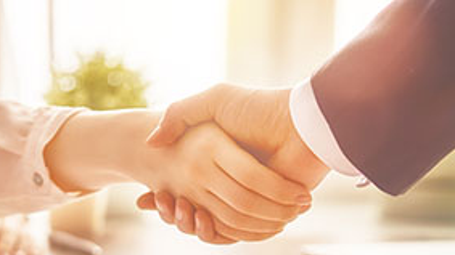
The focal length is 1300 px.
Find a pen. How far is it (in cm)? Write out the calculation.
Pixel: (74, 244)
Endpoints: (49, 236), (102, 252)
Apparent span = √((102 - 49)² + (252 - 236)²) = 55 px
Actual span ≈ 6.1 cm
Depth = focal length · actual span / apparent span = 1300 · 6.1 / 55 = 144.2 cm
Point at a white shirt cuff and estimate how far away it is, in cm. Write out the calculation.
Pixel: (317, 130)
Endpoints: (293, 89), (344, 174)
Apparent span = √((344 - 293)² + (174 - 89)²) = 99 px
Actual span ≈ 7.9 cm
Depth = focal length · actual span / apparent span = 1300 · 7.9 / 99 = 103.7 cm
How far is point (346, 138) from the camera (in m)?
1.004
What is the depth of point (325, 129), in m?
1.030
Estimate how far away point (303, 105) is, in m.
1.039
